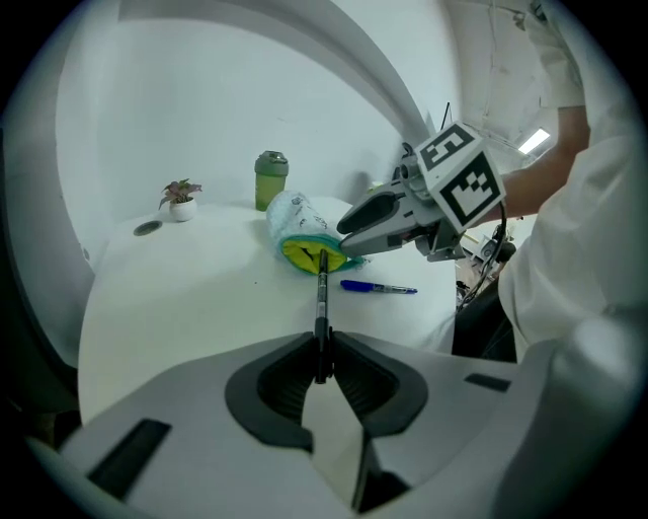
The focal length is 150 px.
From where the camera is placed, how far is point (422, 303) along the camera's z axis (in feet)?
0.741

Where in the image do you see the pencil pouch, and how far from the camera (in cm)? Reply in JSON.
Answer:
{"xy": [295, 218], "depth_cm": 22.9}

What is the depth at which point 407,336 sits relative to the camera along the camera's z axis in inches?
6.62

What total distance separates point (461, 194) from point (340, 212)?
466mm

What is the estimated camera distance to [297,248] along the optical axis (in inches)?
7.95

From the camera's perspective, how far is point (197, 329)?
0.117 meters

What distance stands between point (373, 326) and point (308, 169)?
2.290ft

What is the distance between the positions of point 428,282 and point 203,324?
0.380 meters

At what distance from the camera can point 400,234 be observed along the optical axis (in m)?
0.155

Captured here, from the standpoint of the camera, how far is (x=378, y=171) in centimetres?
105.0

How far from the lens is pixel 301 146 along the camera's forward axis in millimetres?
555

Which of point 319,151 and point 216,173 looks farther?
point 319,151

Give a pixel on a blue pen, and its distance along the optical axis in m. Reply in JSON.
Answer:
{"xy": [377, 289], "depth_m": 0.222}

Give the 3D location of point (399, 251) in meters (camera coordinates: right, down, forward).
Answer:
(0.196, -0.016, 0.374)

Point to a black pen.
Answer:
(322, 295)

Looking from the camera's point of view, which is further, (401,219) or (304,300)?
(304,300)

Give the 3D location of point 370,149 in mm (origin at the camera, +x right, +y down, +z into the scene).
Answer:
(298, -705, 847)

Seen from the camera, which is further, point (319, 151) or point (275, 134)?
point (319, 151)

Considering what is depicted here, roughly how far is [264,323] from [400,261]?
30.9 centimetres

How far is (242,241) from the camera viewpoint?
0.255 meters
